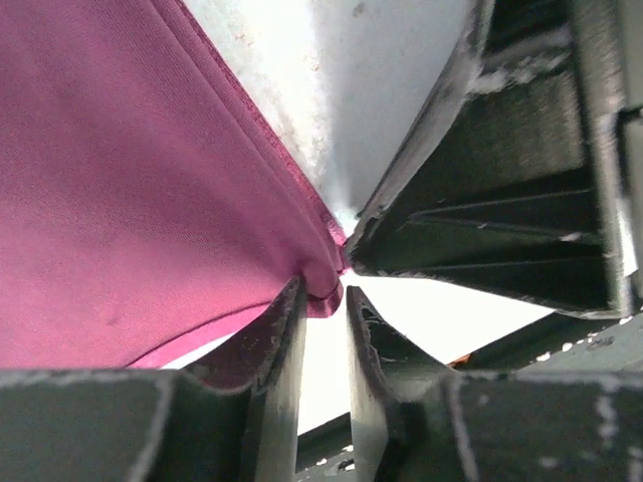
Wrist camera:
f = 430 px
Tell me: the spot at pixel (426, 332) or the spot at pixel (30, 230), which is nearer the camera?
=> spot at pixel (30, 230)
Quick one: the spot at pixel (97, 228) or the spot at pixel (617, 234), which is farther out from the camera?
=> spot at pixel (97, 228)
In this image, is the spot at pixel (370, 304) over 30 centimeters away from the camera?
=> no
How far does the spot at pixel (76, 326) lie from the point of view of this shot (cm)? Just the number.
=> 16
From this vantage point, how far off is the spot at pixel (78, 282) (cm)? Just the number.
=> 15
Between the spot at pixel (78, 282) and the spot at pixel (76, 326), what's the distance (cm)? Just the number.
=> 2
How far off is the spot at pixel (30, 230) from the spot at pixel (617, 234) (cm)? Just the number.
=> 16
